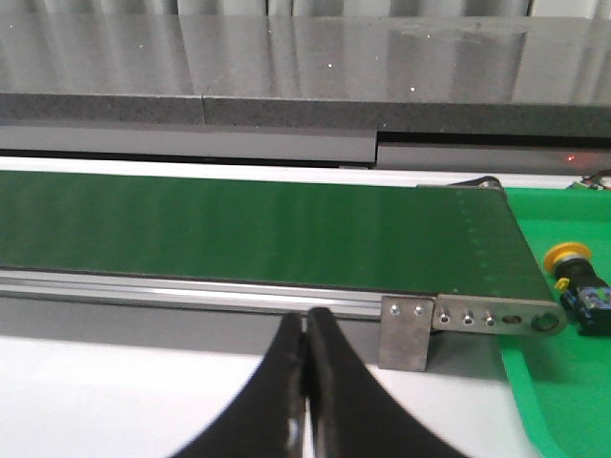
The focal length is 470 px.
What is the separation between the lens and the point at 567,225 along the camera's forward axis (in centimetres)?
49.1

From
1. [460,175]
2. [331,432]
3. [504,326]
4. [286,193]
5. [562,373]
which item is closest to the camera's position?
[331,432]

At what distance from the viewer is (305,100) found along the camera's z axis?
57.2 cm

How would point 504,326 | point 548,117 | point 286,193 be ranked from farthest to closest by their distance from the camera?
point 548,117 > point 286,193 > point 504,326

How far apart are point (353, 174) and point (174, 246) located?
312 millimetres

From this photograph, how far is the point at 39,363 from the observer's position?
1.154ft

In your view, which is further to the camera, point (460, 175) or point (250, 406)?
point (460, 175)

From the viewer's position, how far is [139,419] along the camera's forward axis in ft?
1.017

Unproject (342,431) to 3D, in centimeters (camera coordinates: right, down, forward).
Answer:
(0.6, 3.0, 6.6)

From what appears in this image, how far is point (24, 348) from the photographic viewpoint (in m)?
0.364

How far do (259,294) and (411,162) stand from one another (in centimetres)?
36.2

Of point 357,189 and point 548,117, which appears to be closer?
point 357,189

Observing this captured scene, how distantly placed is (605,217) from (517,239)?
20.4 centimetres

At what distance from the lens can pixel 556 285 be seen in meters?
0.381

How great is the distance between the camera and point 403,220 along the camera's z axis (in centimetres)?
38.1

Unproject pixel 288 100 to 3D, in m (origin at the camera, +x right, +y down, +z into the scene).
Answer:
(-0.017, -0.143, 0.574)

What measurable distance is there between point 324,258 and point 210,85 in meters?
0.383

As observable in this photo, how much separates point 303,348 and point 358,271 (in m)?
0.236

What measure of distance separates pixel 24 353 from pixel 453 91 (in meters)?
0.527

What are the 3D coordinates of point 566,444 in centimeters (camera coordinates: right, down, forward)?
(16.1, 13.8, 28.8)

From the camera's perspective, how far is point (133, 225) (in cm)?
38.0

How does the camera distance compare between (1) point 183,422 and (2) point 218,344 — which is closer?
(1) point 183,422

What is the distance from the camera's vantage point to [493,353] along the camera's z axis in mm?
353
